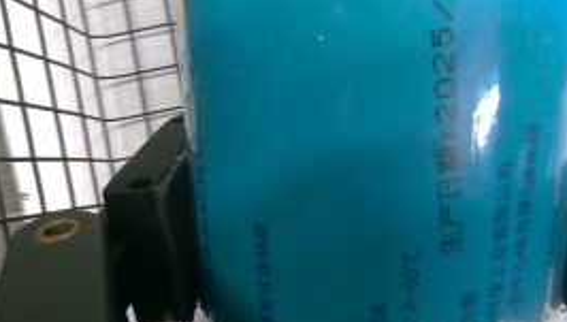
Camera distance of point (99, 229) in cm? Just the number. 8.0
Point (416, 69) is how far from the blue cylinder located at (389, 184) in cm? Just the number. 1.5
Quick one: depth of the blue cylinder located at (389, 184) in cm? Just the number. 6.1
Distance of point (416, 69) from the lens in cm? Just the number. 5.7
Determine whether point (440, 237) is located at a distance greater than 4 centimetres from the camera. yes
